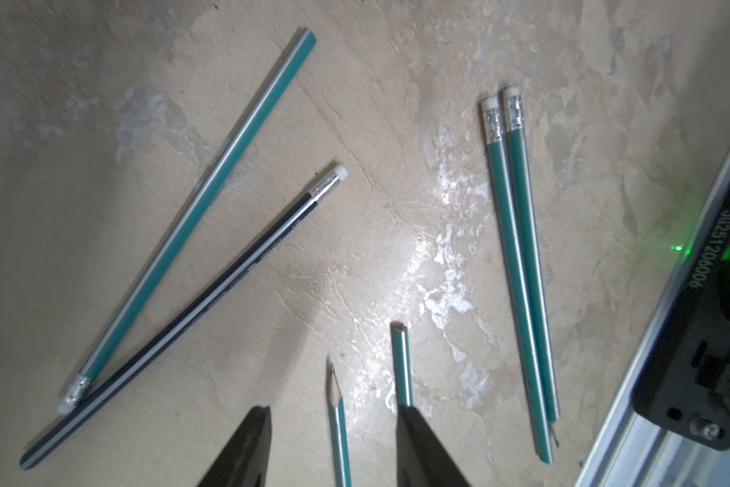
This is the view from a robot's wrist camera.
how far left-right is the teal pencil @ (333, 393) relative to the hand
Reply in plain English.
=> 0.3 centimetres left to line up with the teal pencil @ (333, 393).
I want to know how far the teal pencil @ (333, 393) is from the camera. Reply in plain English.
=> Maybe 14.6 centimetres.
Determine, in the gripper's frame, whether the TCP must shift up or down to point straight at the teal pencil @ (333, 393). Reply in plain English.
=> In the tool frame, the vertical direction toward the teal pencil @ (333, 393) is down.
